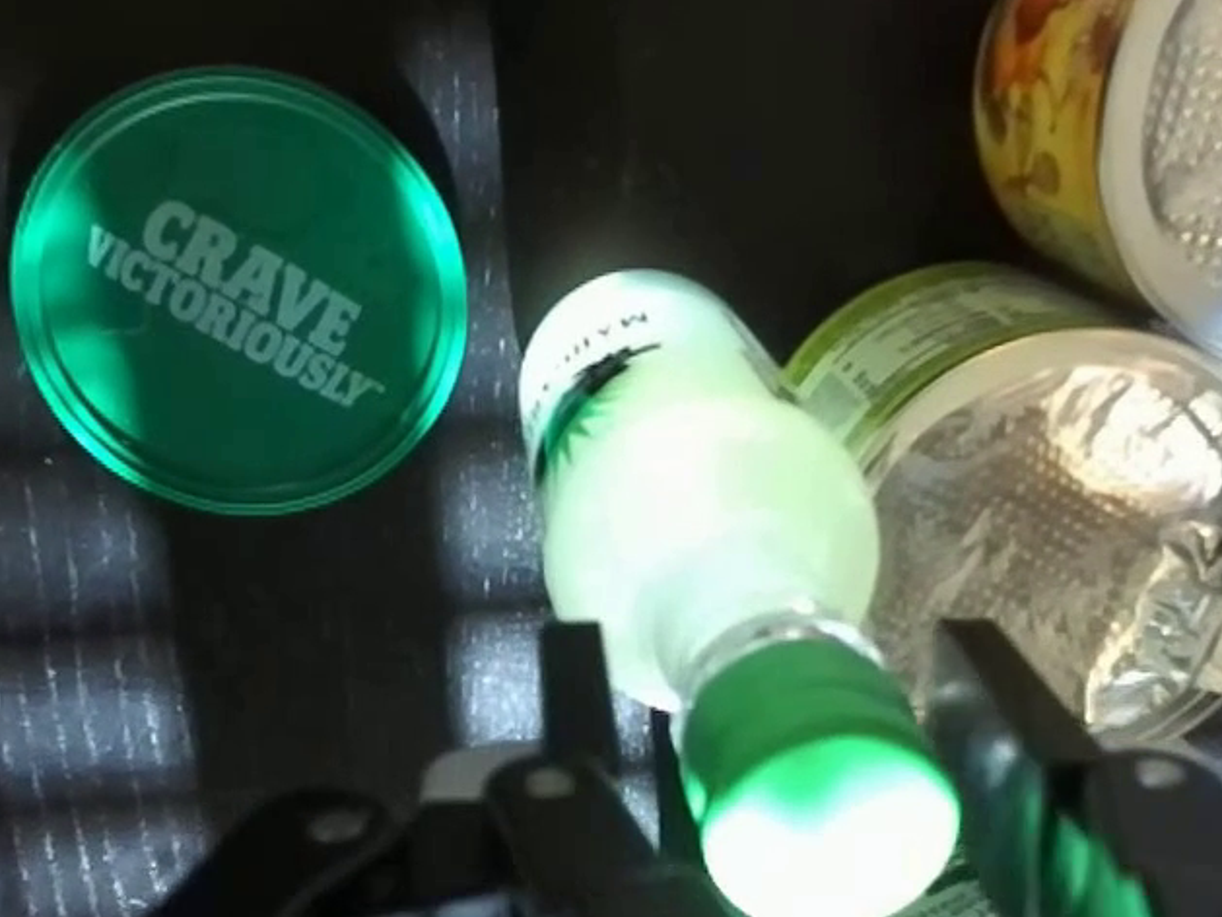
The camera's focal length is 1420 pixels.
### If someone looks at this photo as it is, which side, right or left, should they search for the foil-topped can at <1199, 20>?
right

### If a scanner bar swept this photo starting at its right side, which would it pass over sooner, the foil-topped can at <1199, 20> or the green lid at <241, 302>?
the foil-topped can

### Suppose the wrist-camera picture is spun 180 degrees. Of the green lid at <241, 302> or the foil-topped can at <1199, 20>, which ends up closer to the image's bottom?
the foil-topped can

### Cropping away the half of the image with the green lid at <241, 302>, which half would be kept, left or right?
right

